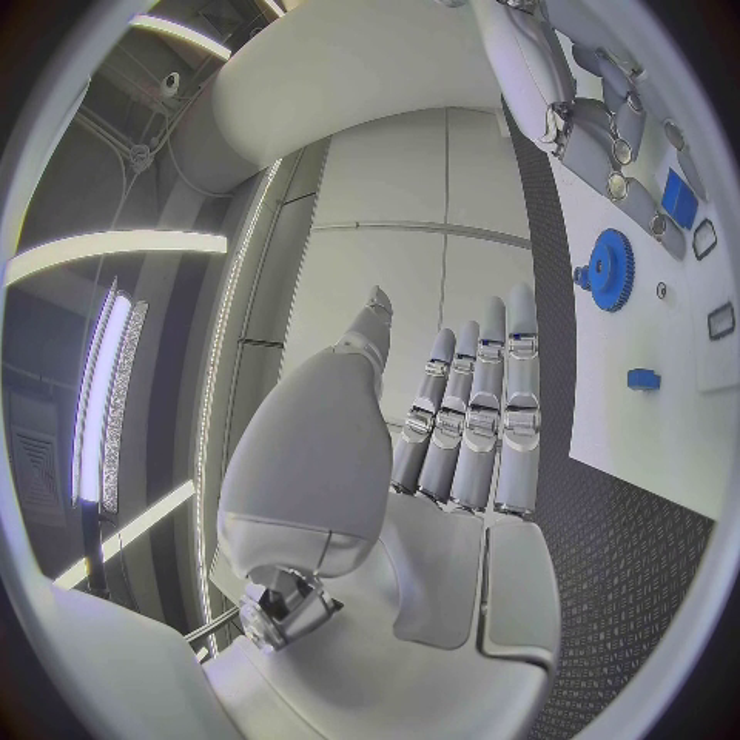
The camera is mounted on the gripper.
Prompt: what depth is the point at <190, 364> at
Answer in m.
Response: 1.363 metres

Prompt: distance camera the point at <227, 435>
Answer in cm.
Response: 162.7 centimetres

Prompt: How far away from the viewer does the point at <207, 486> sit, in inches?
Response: 55.3 inches

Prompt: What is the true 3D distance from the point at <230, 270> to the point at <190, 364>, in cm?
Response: 71.9 centimetres

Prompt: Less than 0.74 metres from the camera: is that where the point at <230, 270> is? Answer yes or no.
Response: No

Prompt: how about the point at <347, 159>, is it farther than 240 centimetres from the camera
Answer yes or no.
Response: No

